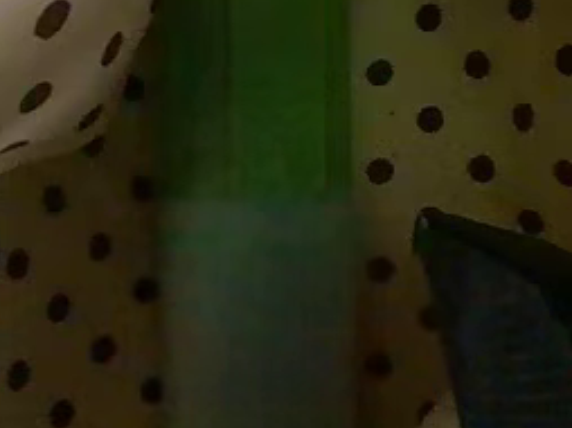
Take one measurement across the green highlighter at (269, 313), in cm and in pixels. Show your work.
Physical size ≈ 2.5 cm
Opposite edges: (165, 317), (354, 311)
Apparent size = √((354 - 165)² + (317 - 311)²) = 189 px
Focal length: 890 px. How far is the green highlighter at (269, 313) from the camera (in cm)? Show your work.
Distance = focal length · physical size / apparent size = 890 · 2.5 / 189 = 11.8 cm
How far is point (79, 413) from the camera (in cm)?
12.2
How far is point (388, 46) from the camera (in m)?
0.121
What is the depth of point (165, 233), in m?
0.120
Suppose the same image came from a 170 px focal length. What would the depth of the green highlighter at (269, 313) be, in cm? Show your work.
Distance = focal length · physical size / apparent size = 170 · 2.5 / 189 = 2.2 cm
